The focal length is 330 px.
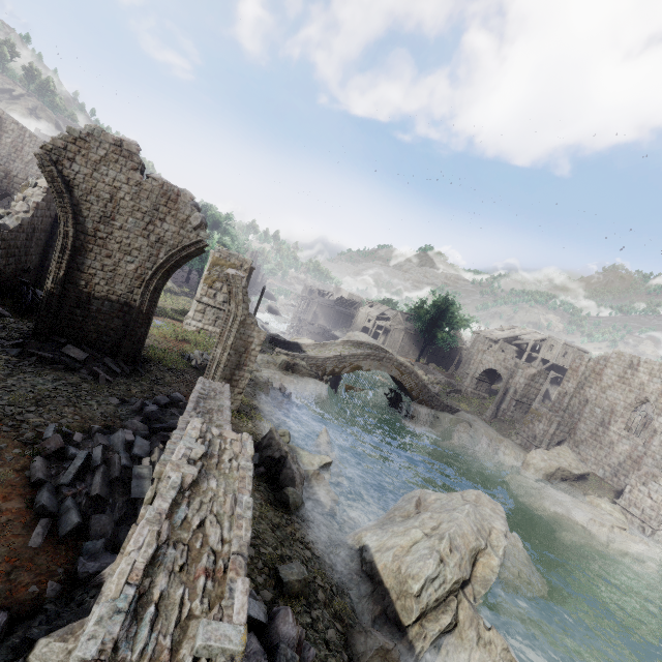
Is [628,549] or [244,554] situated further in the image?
[628,549]

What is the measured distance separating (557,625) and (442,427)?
1849 cm

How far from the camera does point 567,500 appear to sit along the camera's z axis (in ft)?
68.6

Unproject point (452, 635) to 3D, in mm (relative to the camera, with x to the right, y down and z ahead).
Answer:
(2963, 7427, 8070)

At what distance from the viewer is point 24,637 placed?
3.80 metres

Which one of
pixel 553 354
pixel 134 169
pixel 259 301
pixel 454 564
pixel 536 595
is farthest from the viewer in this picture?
pixel 553 354

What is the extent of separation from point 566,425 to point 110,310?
33623 mm

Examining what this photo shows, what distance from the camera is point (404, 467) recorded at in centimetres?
2100

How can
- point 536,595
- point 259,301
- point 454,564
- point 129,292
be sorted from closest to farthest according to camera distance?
point 454,564 → point 129,292 → point 536,595 → point 259,301

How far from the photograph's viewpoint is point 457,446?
2716cm

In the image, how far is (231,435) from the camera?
443 centimetres

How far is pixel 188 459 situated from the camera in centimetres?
352

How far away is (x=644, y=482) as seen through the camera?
2055cm

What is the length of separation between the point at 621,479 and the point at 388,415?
17246mm

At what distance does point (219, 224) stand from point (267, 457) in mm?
46719

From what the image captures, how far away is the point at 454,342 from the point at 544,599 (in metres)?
44.1

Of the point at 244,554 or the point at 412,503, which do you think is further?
the point at 412,503

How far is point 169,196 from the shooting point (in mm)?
11617

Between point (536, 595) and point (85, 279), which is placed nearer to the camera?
point (85, 279)

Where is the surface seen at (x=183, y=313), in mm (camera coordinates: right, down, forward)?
(-11467, -1328, 25750)

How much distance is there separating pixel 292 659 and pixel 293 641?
311 mm

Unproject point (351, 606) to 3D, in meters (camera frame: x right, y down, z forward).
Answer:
(0.47, 6.45, 7.74)

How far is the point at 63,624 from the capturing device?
13.3 feet
